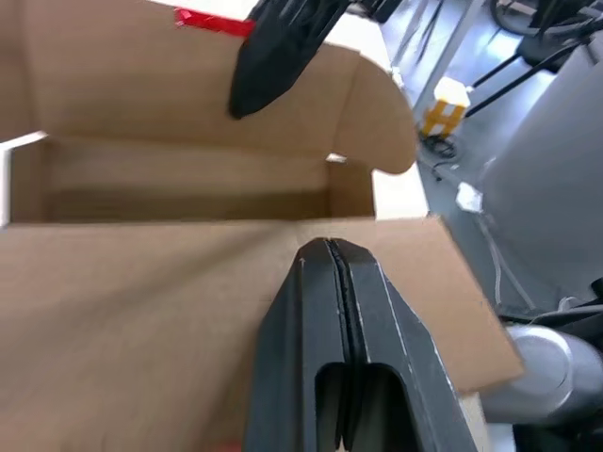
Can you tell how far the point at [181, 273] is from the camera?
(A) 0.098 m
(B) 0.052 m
(A)
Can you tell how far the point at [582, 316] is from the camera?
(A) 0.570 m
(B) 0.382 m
(B)
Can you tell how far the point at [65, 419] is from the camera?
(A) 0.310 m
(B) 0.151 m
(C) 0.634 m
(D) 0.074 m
(D)
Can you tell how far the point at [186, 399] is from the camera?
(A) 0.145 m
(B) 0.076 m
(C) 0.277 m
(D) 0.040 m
(B)
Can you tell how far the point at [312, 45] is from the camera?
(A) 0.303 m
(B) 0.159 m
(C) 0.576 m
(B)
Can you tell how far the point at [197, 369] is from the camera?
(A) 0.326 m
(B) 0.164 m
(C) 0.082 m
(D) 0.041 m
(C)
